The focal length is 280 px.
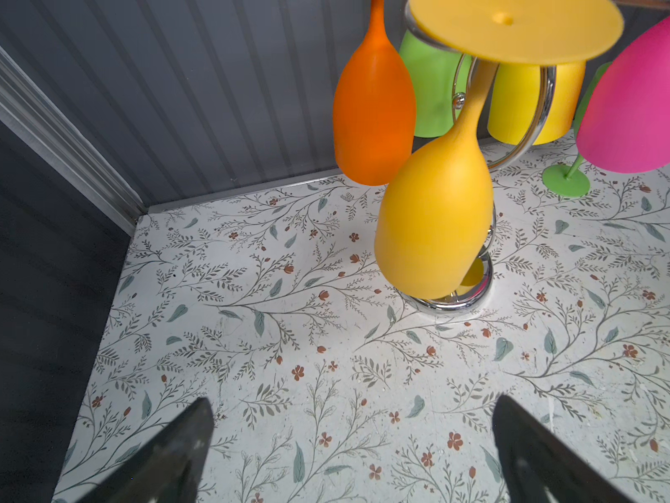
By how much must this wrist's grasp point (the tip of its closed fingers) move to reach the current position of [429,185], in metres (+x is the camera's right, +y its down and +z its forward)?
(0.050, -0.087, 0.065)

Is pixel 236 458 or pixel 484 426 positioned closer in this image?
pixel 484 426

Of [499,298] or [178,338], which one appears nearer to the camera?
[499,298]

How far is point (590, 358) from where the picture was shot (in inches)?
12.87

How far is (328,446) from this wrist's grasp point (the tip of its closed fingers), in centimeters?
27.6

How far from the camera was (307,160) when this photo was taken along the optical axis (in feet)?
1.892

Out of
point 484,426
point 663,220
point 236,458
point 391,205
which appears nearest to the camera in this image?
point 391,205

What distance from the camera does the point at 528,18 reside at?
0.100m

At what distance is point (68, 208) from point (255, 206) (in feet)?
0.927

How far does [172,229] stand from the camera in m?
0.533

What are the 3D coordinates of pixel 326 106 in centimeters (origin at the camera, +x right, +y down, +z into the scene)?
(-1.3, -23.7, 49.6)

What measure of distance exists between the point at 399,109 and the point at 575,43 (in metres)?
0.149

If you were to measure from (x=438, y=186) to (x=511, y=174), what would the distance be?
444 millimetres

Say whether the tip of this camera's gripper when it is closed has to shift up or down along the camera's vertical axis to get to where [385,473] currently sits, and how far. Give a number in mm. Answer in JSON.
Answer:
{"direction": "down", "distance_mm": 172}

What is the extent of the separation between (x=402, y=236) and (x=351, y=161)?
0.345ft

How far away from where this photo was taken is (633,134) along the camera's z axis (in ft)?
0.742

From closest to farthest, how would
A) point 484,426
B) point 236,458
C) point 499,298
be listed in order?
point 484,426, point 236,458, point 499,298

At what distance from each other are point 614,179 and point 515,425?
60.3 cm

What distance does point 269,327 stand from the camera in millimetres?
406

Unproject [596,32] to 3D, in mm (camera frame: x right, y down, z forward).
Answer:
(87, -68, 89)

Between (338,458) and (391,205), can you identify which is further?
(338,458)

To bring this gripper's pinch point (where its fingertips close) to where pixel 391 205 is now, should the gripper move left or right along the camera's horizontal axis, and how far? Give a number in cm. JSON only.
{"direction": "right", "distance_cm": 3.3}

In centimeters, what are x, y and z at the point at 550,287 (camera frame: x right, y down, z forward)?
(30.5, 4.8, 38.0)

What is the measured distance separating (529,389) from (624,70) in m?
0.308

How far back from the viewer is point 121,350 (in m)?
0.418

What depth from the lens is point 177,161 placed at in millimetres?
540

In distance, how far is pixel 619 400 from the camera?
0.984 feet
